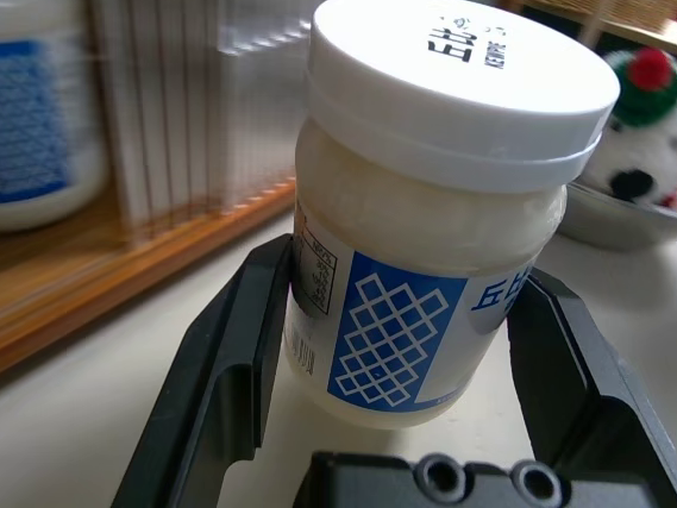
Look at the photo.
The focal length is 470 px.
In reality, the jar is 0.046 meters wide.
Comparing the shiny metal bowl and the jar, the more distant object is the shiny metal bowl.
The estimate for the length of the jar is 0.097 meters.
